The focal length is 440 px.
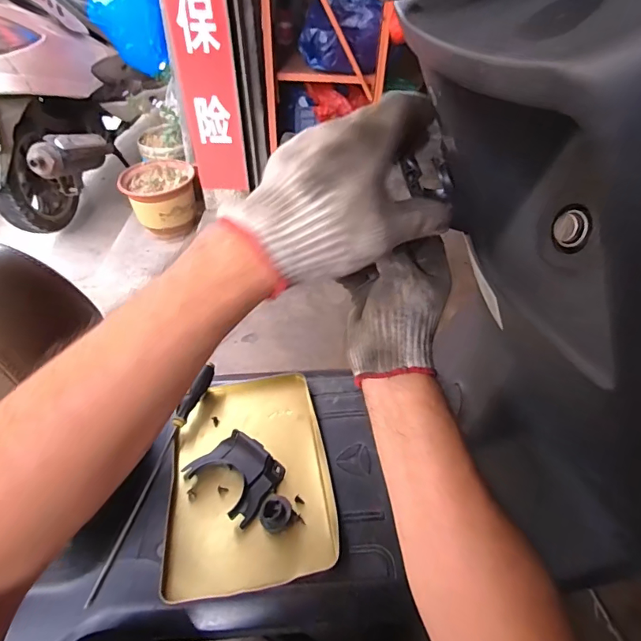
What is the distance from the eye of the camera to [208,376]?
70.0 cm

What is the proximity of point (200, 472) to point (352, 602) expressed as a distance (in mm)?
259

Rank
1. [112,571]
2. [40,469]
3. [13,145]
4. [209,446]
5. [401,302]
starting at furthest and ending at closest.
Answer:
[13,145], [209,446], [112,571], [401,302], [40,469]

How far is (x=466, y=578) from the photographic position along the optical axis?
278mm

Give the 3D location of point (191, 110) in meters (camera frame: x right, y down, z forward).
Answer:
(-0.461, -0.751, 1.603)

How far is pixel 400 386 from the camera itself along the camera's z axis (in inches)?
12.29

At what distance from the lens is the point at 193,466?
2.027 ft

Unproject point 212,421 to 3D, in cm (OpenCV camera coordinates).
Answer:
(-16.5, 15.5, 67.7)

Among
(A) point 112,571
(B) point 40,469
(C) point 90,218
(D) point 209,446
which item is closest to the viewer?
(B) point 40,469

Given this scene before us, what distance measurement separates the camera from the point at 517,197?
0.890 feet

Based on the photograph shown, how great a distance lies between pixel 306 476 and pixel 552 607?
37.8 centimetres

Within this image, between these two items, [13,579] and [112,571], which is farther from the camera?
[112,571]

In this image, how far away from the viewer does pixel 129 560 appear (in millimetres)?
548

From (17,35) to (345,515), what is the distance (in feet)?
6.229

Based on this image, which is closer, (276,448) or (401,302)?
(401,302)

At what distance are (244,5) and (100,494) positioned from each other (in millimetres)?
1576

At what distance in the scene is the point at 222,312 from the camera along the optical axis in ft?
0.780

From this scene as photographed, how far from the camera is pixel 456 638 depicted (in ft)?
0.920

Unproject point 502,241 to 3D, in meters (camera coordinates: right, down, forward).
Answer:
(0.123, -0.054, 0.297)

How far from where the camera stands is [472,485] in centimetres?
29.4

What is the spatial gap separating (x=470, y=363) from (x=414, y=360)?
20.5 cm

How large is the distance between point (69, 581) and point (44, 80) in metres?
1.862

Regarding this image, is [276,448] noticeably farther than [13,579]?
Yes
